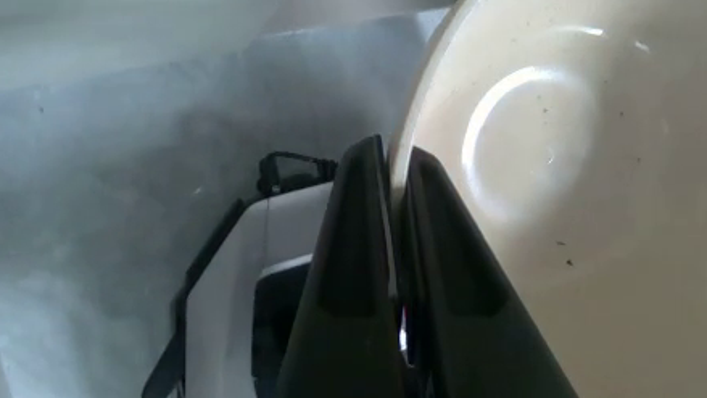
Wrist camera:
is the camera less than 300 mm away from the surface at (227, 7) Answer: No.
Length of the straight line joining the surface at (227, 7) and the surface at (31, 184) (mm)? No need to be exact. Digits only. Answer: 489
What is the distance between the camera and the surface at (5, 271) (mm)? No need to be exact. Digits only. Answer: 750
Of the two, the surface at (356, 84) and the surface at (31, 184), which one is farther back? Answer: surface at (356, 84)
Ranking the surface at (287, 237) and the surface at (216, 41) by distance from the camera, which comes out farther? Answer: surface at (287, 237)
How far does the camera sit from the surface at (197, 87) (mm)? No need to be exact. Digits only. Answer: 812
